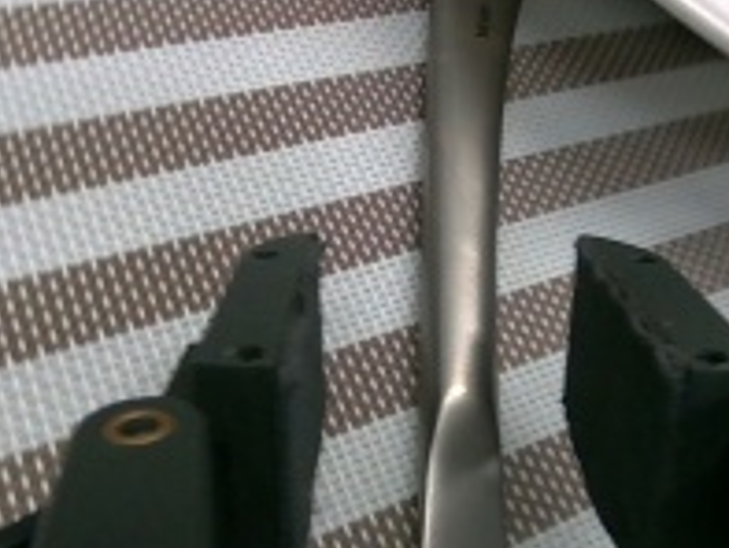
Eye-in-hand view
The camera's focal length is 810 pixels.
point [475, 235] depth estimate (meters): 0.114
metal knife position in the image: [464, 331]
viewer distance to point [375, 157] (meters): 0.131
